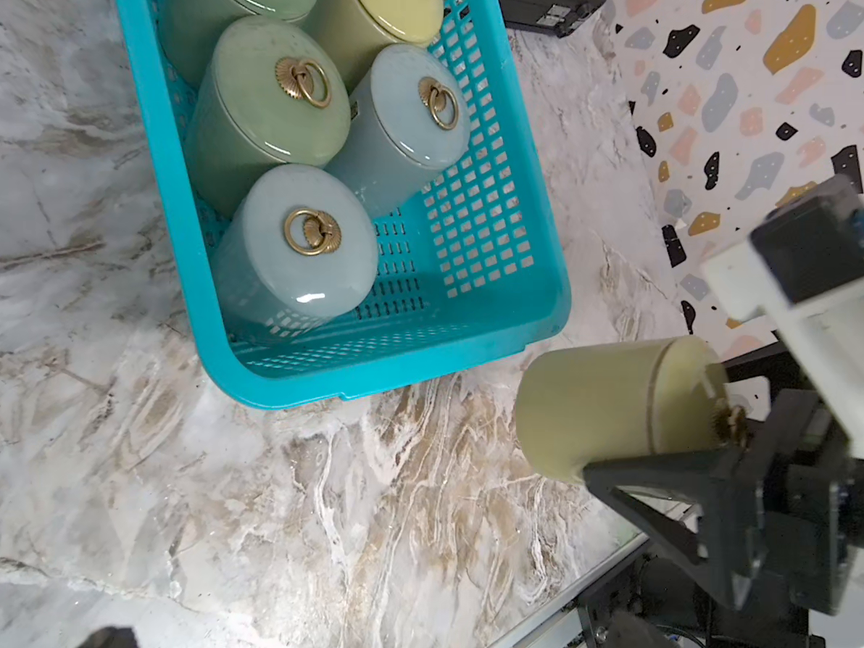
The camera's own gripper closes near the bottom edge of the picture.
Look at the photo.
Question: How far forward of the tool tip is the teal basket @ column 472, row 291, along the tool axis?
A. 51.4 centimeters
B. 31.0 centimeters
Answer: B

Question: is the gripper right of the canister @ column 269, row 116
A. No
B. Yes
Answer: B

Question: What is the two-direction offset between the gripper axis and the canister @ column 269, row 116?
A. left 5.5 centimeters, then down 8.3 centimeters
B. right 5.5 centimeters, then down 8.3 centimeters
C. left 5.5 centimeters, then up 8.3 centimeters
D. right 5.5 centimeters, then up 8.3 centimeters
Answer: C

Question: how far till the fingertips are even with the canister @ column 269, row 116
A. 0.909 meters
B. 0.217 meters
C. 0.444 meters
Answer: B

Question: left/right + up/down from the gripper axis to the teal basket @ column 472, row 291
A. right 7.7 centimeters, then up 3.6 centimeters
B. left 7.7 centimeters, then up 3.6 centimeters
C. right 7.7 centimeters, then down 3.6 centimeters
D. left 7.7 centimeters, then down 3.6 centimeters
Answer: C

